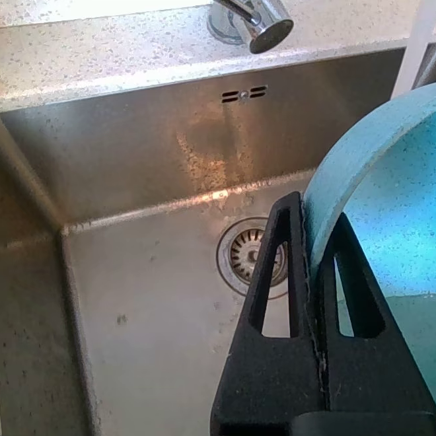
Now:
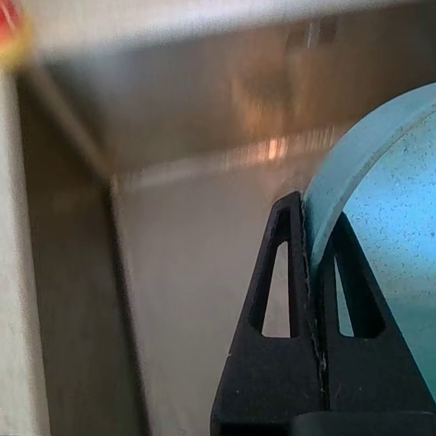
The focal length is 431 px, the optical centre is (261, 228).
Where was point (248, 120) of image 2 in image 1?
[192, 167]
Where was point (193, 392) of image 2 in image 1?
[144, 427]
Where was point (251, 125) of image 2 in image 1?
[195, 171]
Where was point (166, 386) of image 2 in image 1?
[117, 423]
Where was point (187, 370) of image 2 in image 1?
[139, 406]
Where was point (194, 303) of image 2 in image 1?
[144, 339]
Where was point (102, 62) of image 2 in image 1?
[56, 113]
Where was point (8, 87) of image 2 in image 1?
out of view
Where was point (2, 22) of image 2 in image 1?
out of view
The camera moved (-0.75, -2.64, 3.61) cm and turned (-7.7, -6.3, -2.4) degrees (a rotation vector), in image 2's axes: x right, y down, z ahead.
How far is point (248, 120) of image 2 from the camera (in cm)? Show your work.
In image 1: (192, 167)
Lens distortion: small
Corrected for the turn = (192, 167) rotated by (7.7, 6.3, 2.4) degrees = (243, 105)
Shift in y = 105 - 120 = -15 px
Pixels from centre = 105 - 228 = -123 px
Depth = (focal length * move down - pixels from centre * move ahead) / shift = (431 * (-2.64) - (-123) * 3.61) / (-15) = (-1137.84 - (-444.03)) / (-15) = -693.81 / (-15) = 46.3 cm
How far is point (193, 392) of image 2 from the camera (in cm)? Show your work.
In image 1: (144, 427)
Lens distortion: small
Corrected for the turn = (144, 427) rotated by (7.7, 6.3, 2.4) degrees = (192, 353)
Shift in y = 353 - 392 = -39 px
Pixels from centre = 353 - 228 = 125 px
Depth = (focal length * move down - pixels from centre * move ahead) / shift = (431 * (-2.64) - 125 * 3.61) / (-39) = (-1137.84 - 451.25) / (-39) = -1589.09 / (-39) = 40.7 cm
